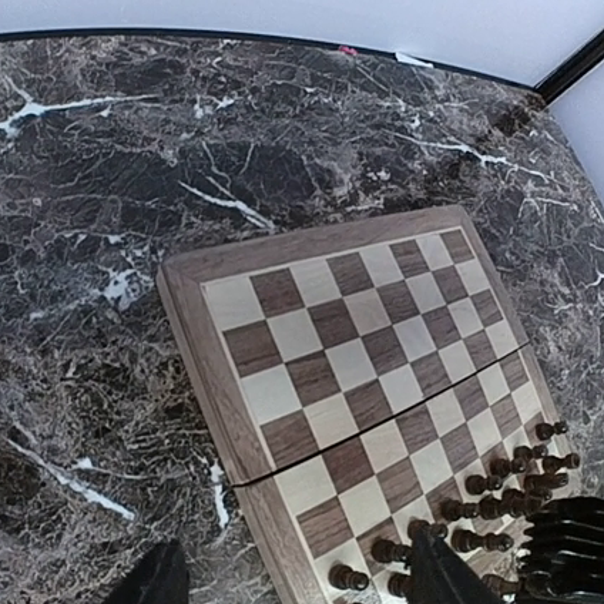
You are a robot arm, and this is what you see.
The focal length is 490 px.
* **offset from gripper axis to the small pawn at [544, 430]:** right: 8.4 inches; down: 6.2 inches
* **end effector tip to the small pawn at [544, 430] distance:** 13.8 inches
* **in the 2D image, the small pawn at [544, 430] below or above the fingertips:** above
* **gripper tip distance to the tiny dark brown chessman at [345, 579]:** 7.5 inches
